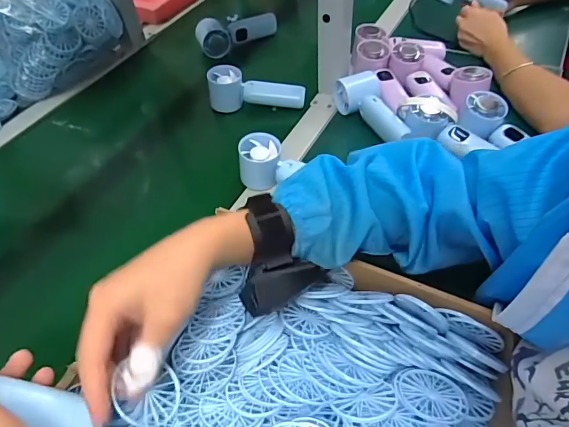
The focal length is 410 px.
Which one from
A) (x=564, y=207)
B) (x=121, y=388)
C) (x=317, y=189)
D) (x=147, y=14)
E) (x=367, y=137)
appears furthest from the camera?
(x=147, y=14)

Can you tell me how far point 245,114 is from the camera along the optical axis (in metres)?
0.69

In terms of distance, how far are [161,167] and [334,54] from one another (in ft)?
1.84

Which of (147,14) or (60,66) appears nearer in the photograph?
(60,66)

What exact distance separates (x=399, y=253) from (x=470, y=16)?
55.8 cm

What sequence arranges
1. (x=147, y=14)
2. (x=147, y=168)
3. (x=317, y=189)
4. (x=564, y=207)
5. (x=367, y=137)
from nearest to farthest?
1. (x=564, y=207)
2. (x=317, y=189)
3. (x=367, y=137)
4. (x=147, y=14)
5. (x=147, y=168)

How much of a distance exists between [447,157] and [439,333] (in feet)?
0.51

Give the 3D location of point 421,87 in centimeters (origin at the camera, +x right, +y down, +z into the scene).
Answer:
(21.0, -19.3, 64.3)

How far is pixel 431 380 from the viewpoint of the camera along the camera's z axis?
32.6 centimetres

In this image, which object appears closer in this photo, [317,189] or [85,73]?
[317,189]

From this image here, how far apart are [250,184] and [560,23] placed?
0.70 m

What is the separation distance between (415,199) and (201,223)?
0.605 ft

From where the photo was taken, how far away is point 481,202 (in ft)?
1.06

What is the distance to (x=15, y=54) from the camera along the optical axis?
70.8 cm

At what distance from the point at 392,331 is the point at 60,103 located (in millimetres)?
722

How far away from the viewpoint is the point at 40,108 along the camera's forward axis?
74.9 centimetres

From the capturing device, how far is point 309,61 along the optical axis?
1293 millimetres

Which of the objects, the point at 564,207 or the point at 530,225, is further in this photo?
the point at 530,225

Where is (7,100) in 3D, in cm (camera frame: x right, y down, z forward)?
(-48.9, -19.8, 73.8)

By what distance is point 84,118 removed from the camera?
81.3 centimetres

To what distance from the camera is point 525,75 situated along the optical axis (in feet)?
2.01

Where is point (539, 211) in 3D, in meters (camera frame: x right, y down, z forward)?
(0.178, -0.001, 0.290)

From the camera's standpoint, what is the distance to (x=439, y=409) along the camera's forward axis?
0.30 metres
